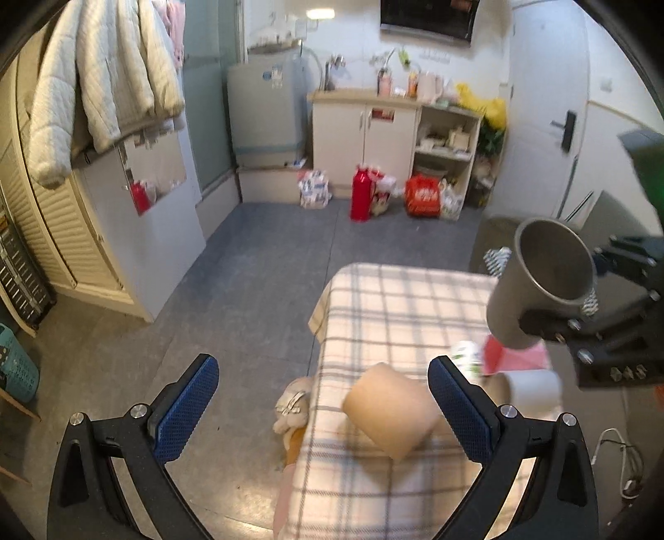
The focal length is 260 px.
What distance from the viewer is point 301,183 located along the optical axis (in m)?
1.683

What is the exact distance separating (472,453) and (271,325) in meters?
1.007

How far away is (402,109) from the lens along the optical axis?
134.4 centimetres

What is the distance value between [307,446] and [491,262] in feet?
2.942

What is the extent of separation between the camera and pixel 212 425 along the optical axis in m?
0.705

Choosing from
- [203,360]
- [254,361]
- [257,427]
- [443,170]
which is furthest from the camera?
[443,170]

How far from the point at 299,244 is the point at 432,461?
131.8 cm

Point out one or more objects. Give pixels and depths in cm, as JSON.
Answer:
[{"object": "grey cup", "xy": [535, 287], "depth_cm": 11.4}, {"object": "pink box", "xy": [518, 359], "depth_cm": 25.5}, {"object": "plain white cup", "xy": [530, 385], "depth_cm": 21.3}, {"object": "white printed cup", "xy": [467, 357], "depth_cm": 26.5}, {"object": "brown paper cup", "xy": [390, 415], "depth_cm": 21.0}, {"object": "table", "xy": [386, 307], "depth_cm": 40.5}]

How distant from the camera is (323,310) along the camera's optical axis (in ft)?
1.572

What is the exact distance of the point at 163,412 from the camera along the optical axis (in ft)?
0.210

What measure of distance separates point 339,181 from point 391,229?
1.838 feet

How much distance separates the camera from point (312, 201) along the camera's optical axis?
1738mm

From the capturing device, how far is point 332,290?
435 millimetres

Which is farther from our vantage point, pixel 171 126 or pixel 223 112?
pixel 223 112

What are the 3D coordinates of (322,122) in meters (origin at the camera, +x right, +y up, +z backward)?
(0.002, 1.101, -1.495)

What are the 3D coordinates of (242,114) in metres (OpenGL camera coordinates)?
(-0.542, 1.157, -1.402)

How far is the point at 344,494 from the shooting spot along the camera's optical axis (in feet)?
0.681

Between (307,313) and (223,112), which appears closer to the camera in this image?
(307,313)
